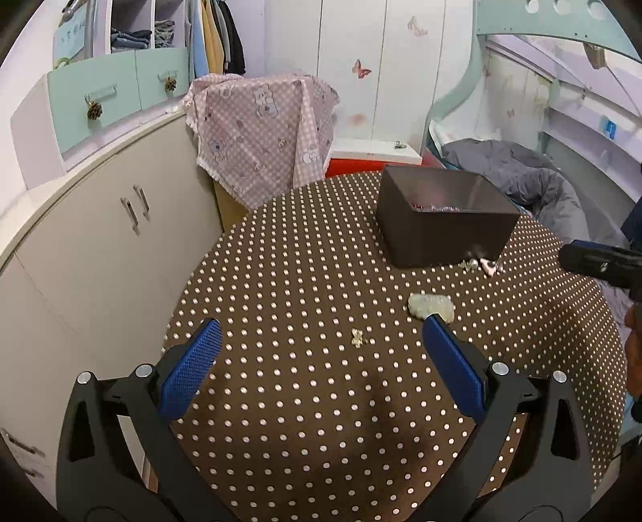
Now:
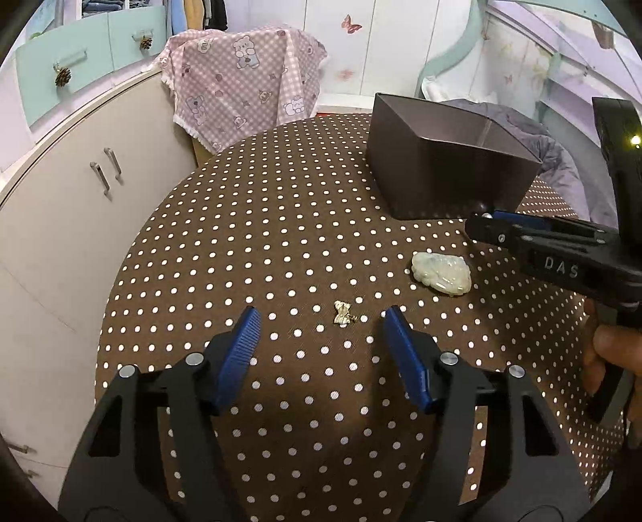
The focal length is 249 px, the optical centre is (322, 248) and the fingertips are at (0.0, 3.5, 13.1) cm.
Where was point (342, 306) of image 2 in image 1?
[357, 332]
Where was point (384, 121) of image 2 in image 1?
[389, 187]
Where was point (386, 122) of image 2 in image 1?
[390, 189]
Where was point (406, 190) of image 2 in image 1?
[405, 247]
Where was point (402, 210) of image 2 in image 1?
[403, 261]
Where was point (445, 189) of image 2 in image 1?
[436, 245]
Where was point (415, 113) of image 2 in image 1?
[413, 181]
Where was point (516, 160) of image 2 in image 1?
[498, 215]
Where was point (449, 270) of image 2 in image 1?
[437, 306]
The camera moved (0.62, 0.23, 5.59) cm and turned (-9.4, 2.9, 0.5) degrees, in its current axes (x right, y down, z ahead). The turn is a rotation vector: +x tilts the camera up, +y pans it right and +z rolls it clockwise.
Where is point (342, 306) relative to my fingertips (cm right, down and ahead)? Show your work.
Match in image 1: (357, 332)
Lens distortion: too large to triangulate
Depth ~ 12.7 cm
Right of the camera = (x - centre x) * depth / focal length = (342 - 322) * 12.7 / 249 = 1.0 cm
Down from the camera = (y - centre y) * depth / focal length = (306 - 248) * 12.7 / 249 = 3.0 cm
Offset = (right, down, depth) - fingertips = (1.0, 3.0, 12.7) - (0.0, 3.5, 13.1) = (1.0, -0.5, -0.4) cm
Between the fingers? yes
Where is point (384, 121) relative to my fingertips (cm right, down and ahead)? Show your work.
Match in image 1: (389, 187)
Lens distortion: too large to triangulate
Depth ~ 16.9 cm
Right of the camera ~ 4.8 cm
Down from the camera ~ -9.8 cm
Offset = (right, down, depth) - fingertips = (4.8, -9.8, 16.9) - (0.0, 3.5, 13.1) = (4.8, -13.3, 3.8) cm
Between the fingers? no
